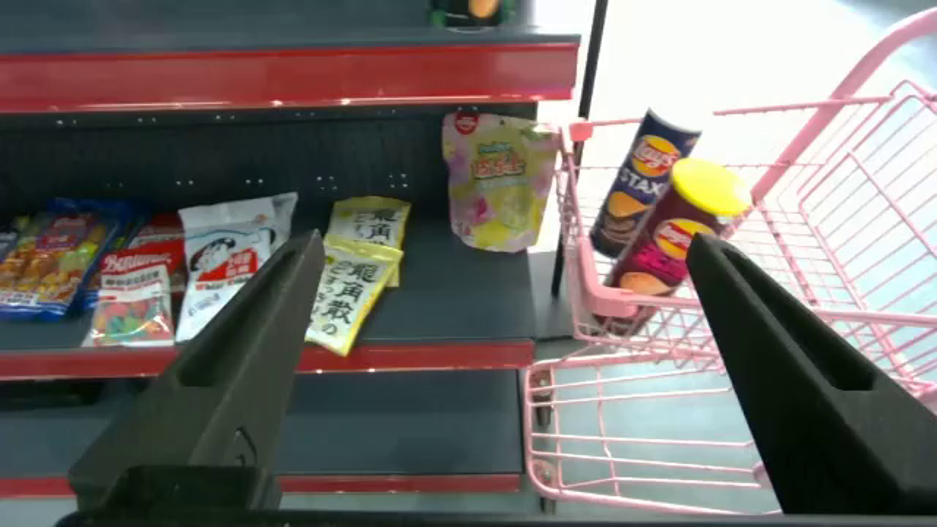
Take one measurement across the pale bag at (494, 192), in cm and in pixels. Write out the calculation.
Physical size ≈ 20.5 cm
Edge pixels: (488, 251), (502, 115)
Apparent size = √((502 − 488)² + (251 − 115)²) = 137 px
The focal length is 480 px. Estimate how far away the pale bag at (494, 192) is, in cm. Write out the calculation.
Depth = focal length × physical size / apparent size = 480 × 20.5 / 137 = 71.8 cm
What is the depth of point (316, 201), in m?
0.850
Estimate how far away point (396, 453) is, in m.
0.954
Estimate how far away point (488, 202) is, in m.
0.726
